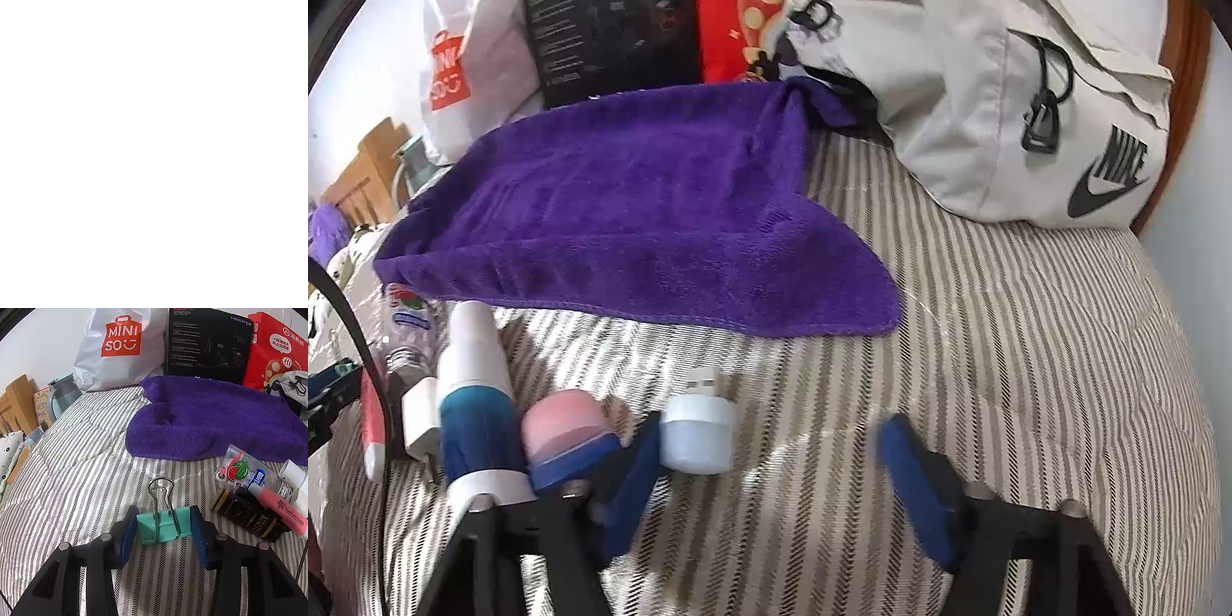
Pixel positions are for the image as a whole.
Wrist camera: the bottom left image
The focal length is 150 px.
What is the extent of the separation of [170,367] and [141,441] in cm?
28.0

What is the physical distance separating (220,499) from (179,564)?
0.06 metres

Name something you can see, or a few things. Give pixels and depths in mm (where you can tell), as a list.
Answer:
- white Miniso bag (118, 348)
- dark gold-banded box (248, 512): 98 mm
- clear watermelon-label bottle (246, 471)
- teal binder clip (162, 526): 104 mm
- pink tube (283, 511): 79 mm
- purple towel (203, 419): 210 mm

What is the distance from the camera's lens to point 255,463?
0.365 ft

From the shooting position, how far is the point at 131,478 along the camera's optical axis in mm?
149

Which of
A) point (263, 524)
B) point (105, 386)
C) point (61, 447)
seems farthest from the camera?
point (105, 386)

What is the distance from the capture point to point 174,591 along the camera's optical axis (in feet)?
0.25

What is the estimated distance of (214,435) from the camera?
13.9 cm

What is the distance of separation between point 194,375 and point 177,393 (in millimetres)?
117

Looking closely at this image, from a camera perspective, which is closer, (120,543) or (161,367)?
(120,543)

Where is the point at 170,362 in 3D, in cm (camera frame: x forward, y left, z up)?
(30.7, -3.6, 25.7)

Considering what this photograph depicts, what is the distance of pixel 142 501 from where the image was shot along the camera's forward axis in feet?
0.43

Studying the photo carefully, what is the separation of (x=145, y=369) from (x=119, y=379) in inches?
2.63

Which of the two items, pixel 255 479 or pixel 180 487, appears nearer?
pixel 255 479

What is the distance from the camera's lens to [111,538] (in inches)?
2.78

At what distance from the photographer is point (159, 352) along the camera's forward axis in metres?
0.28

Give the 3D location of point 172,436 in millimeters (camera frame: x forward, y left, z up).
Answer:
(145, -18, 26)

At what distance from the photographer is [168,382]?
0.27m
